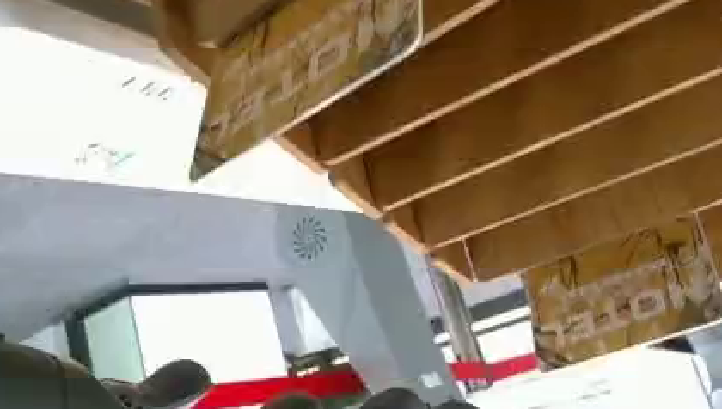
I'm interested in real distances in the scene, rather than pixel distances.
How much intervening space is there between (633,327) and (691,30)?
8.6cm

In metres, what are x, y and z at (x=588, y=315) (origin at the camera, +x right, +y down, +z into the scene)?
(0.068, 0.034, 0.231)

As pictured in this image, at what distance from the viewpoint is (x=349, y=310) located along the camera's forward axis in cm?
151.2

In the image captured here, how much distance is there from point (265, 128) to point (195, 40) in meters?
0.050

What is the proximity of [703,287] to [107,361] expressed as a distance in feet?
11.793

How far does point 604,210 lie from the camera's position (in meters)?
0.237

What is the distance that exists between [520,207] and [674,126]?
4.6cm

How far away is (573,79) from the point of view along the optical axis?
0.197 m

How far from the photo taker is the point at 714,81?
7.88 inches

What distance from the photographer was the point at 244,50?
6.30 inches

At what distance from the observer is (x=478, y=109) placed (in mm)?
211

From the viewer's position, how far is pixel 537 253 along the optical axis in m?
0.246

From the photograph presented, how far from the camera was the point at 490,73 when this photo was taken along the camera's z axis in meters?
0.181

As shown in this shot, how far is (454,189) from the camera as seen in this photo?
0.771ft

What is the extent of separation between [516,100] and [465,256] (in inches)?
2.70

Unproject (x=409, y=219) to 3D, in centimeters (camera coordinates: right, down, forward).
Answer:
(1.5, 0.5, 23.5)

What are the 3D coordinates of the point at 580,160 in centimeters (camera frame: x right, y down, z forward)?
(6.1, -1.2, 21.6)

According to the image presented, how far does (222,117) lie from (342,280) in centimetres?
138.4
